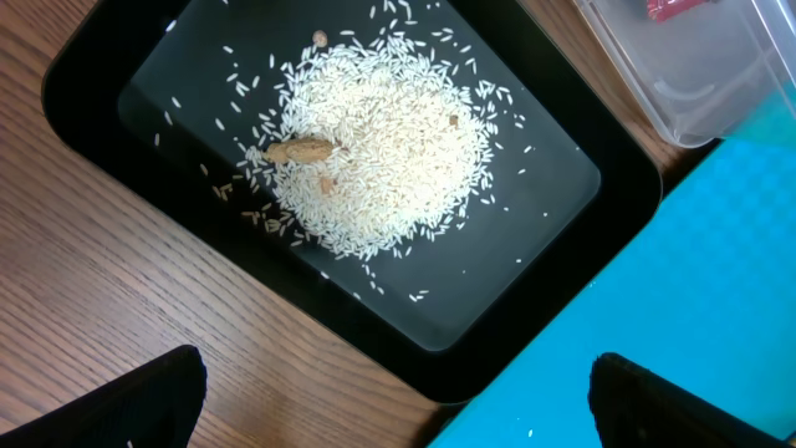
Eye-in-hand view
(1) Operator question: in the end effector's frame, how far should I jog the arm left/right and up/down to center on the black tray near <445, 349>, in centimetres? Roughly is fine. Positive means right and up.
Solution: 3, -13
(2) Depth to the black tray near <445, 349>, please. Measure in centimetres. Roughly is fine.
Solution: 28
